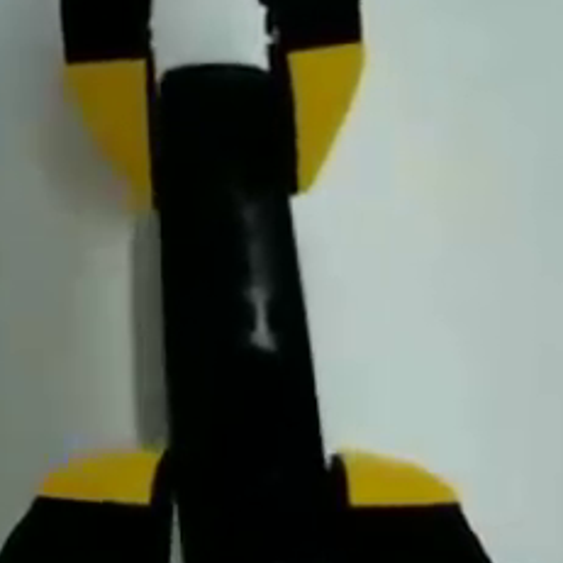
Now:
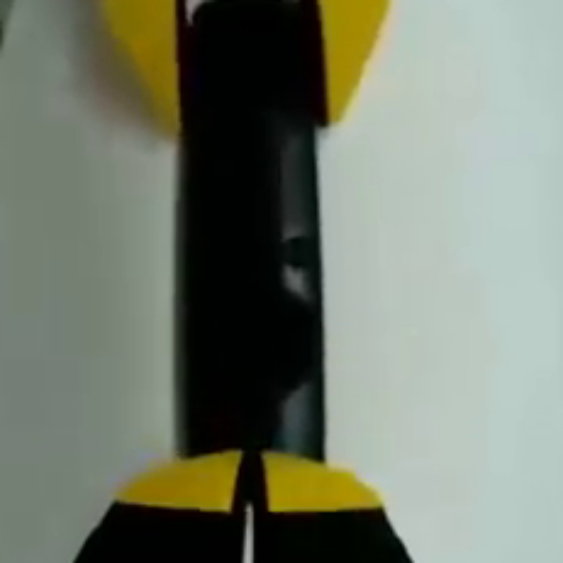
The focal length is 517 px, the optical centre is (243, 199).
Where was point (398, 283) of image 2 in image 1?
out of view
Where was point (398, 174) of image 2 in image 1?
out of view
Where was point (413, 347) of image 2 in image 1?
out of view
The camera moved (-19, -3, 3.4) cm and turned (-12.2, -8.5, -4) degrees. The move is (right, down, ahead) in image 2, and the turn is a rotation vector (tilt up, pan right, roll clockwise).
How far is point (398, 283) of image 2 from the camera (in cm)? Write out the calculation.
Match in image 1: out of view, so can't triangulate
Depth ≈ 14.6 cm
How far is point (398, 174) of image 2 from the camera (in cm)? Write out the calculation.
Match in image 1: out of view, so can't triangulate
Depth ≈ 15.4 cm
